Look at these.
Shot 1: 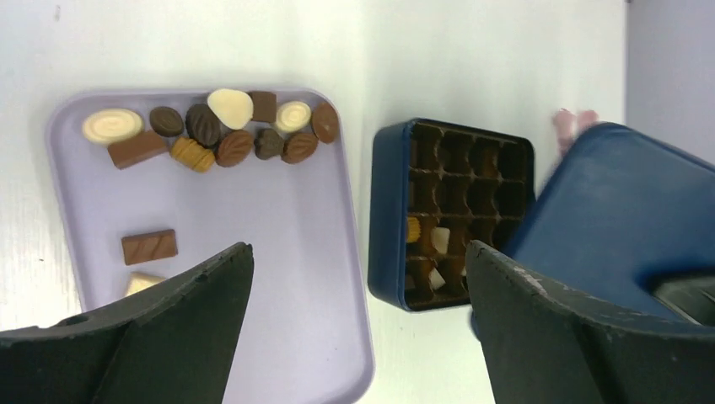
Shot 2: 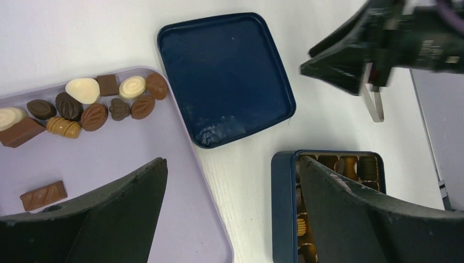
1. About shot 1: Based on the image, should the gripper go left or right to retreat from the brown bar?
right
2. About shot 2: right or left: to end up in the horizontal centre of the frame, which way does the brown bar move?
right
